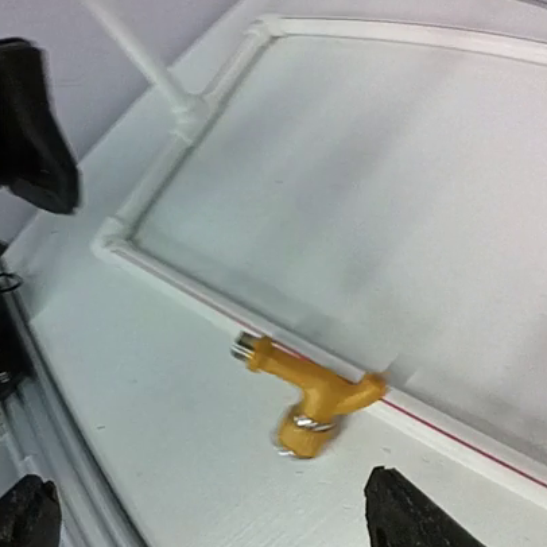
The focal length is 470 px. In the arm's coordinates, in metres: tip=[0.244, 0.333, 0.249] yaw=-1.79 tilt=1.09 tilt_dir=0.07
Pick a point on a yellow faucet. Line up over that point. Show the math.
Yellow faucet: pixel (309, 425)
Spot straight below the gripper: (390, 503)
Gap right in the image ≈ -0.049 m
Gap up in the image ≈ 0.064 m
Image right, in the arm's axes = (cos(yaw), sin(yaw)) = (cos(-1.79), sin(-1.79)) = (-0.217, -0.976)
Image up, in the arm's axes = (-sin(yaw), cos(yaw)) = (0.976, -0.217)
Move = gap right * image right + gap up * image up = -0.049 * (-0.217, -0.976) + 0.064 * (0.976, -0.217) = (0.073, 0.034) m
Goal = tip + move = (0.244, 0.333) + (0.073, 0.034) = (0.317, 0.367) m
Length of the move = sqrt(0.073^2 + 0.034^2) = 0.081 m
Already lined up (within 0.02 m)? 0.081 >= 0.02, so no
